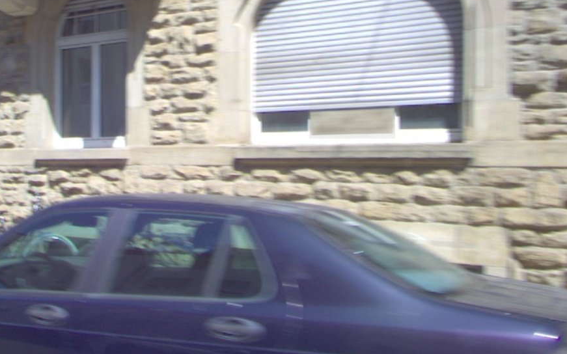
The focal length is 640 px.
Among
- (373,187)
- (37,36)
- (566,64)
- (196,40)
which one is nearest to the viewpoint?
(566,64)

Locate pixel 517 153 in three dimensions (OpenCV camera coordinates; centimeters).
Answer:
(203, -21, 625)

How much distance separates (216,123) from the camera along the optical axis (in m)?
7.27

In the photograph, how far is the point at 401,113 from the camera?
694 centimetres

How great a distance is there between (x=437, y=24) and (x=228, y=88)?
222cm

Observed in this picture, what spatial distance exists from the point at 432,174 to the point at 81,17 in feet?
17.0

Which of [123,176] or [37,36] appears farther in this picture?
[37,36]

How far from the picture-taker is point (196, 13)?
7.36m

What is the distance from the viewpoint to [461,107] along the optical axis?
22.2 ft

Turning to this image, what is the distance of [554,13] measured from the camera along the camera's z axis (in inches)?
244

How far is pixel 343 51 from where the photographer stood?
23.0ft

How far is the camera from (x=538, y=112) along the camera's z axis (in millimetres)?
6257

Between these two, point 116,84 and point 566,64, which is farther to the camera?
point 116,84

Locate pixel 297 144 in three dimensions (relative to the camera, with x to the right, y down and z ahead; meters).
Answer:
(0.13, -0.35, 7.25)

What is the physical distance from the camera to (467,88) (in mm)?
6638

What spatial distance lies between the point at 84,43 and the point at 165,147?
6.54ft

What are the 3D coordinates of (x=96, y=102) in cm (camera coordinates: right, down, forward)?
(-245, -95, 814)

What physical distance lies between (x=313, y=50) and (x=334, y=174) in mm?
1348

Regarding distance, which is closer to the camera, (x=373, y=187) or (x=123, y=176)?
(x=373, y=187)

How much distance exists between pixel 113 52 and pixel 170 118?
1.86 meters

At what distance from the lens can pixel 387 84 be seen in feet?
22.5

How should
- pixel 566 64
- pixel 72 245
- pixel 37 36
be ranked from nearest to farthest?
pixel 72 245 → pixel 566 64 → pixel 37 36

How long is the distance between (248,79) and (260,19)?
2.29 feet
